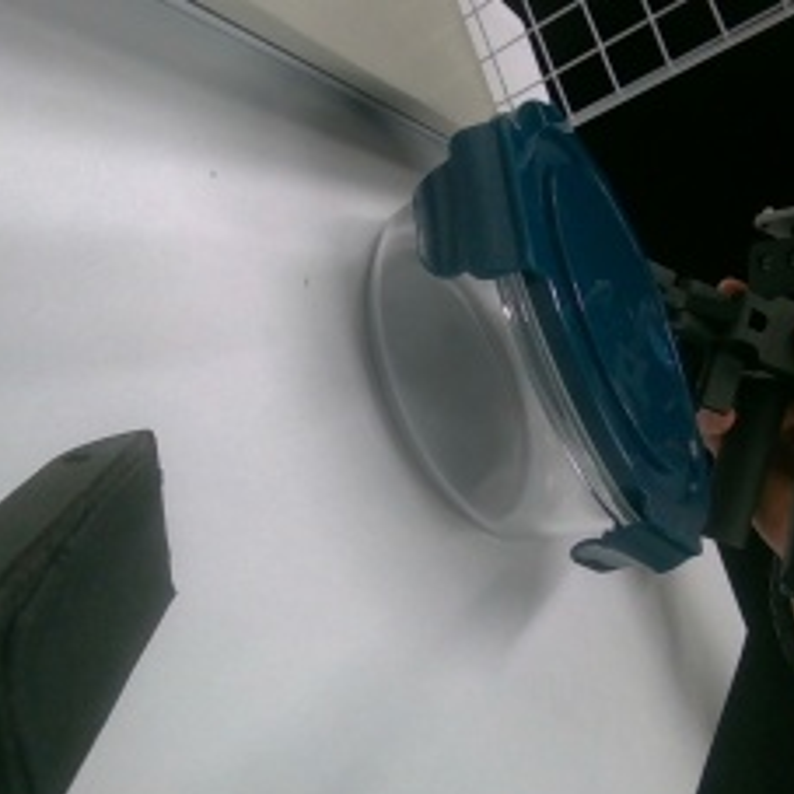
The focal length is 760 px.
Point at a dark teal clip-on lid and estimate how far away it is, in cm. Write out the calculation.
Position in the image: (606, 330)
Edge pixels: (469, 130), (687, 556)
Apparent size = sqrt((687 - 469)^2 + (556 - 130)^2) = 479 px
Actual size: about 14.1 cm
Distance from the camera = focal length * actual size / apparent size = 760 * 14.1 / 479 = 22.4 cm
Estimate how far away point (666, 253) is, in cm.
118.9
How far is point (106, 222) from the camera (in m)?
0.161
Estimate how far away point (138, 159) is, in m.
0.176
